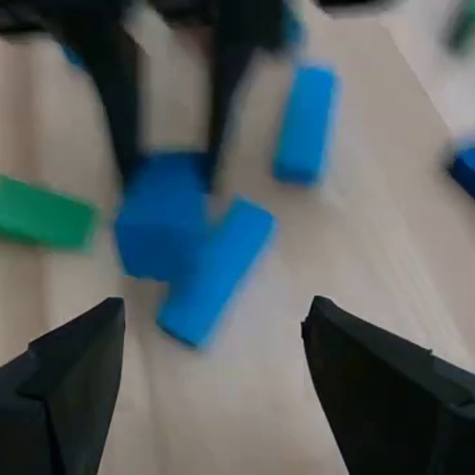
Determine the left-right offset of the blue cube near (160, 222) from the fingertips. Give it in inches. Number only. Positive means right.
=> -0.7
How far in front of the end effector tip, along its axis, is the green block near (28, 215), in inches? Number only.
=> 4.7
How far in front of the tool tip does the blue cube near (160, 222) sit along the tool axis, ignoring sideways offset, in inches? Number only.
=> 1.9
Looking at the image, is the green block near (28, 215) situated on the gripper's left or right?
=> left
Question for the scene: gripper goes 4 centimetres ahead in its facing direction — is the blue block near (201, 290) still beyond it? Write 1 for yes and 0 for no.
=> 1
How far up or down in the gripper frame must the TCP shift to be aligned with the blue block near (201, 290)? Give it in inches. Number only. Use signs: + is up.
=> -1.4
